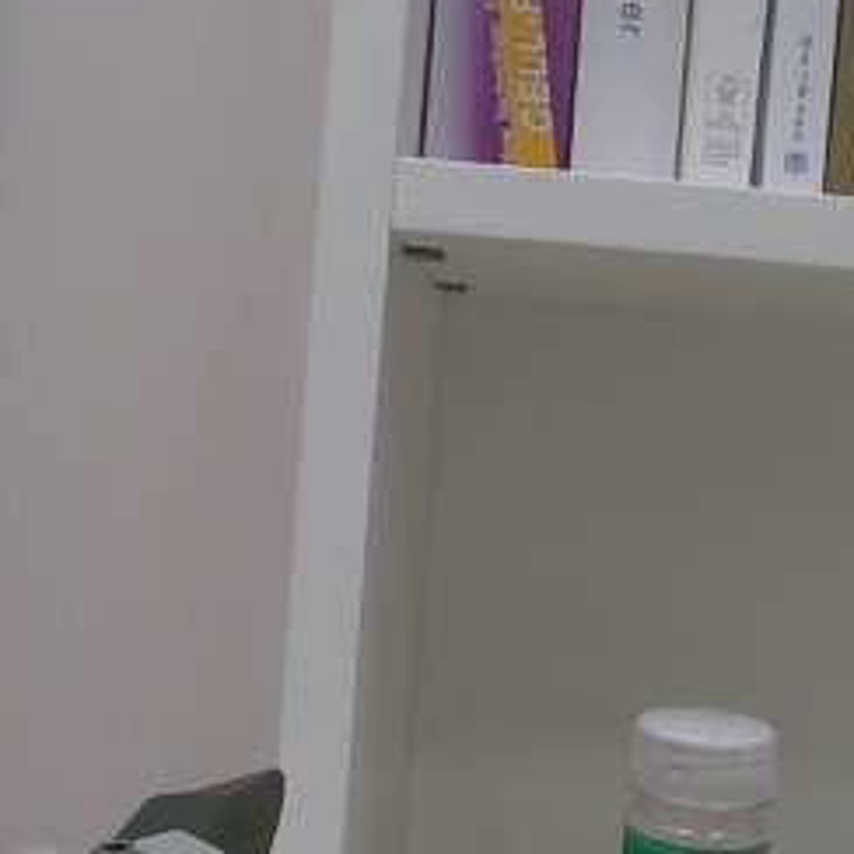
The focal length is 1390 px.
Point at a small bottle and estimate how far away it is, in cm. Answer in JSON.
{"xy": [708, 768], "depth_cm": 36.7}
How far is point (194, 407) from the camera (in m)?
0.589
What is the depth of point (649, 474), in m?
0.579
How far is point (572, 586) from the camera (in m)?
0.582
